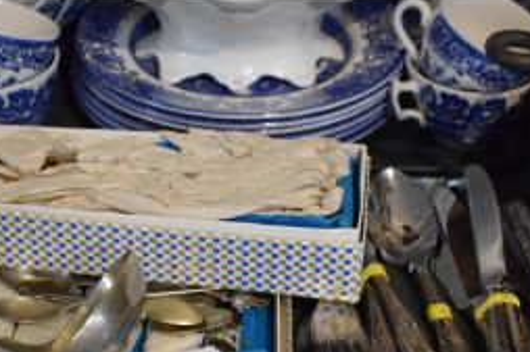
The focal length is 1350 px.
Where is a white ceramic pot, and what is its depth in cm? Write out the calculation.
Position in the image: (241, 38)
Edges: (140, 40), (341, 46)
Size in the image = √((341 − 140)² + (46 − 40)²) = 201 px
Physical size ≈ 14.5 cm
Depth = focal length × physical size ÷ size in the image = 1350 × 14.5 ÷ 201 = 97.4 cm
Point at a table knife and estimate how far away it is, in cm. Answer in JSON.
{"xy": [493, 286], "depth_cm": 83.8}
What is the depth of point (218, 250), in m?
0.796
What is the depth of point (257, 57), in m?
0.978
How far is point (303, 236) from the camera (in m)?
0.784
